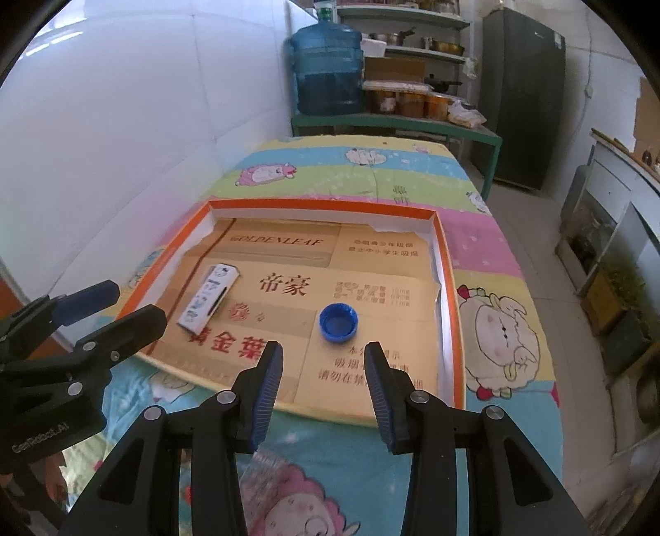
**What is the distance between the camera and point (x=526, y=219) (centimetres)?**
Looks like 122.7 cm.

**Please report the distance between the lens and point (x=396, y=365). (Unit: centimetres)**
The depth is 18.1 cm.

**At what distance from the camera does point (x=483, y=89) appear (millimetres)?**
The camera is 1226 mm from point (x=483, y=89).

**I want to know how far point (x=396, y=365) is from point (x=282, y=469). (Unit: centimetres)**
Estimated: 11.1 cm.

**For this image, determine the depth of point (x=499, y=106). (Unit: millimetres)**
Depth: 1123 mm.

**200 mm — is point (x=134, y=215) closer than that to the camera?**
no

